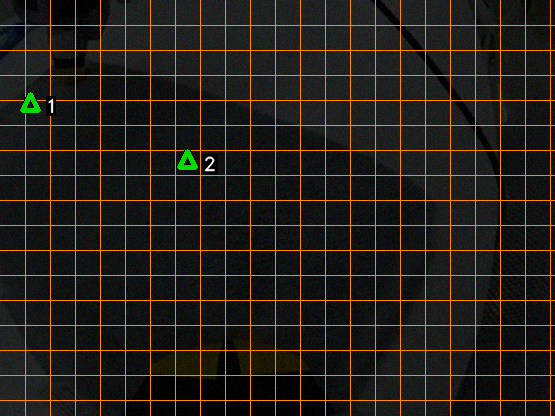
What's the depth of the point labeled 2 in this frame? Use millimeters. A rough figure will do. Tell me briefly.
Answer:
About 159 mm.
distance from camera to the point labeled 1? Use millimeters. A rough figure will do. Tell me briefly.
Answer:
Around 197 mm.
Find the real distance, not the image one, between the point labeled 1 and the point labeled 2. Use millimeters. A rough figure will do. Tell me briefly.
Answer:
Just about 190 mm.
